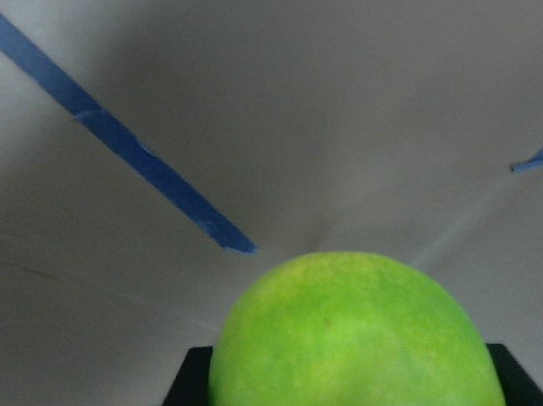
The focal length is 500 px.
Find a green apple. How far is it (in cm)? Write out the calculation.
Position in the image: (343, 344)
Endpoints: (215, 344), (484, 344)
Apparent size = 484 - 215 = 269 px
True size: about 8.0 cm
Distance from the camera = focal length * true size / apparent size = 500 * 8.0 / 269 = 14.9 cm
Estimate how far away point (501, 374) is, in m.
0.131
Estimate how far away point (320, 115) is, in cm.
19.0
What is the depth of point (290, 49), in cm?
18.4
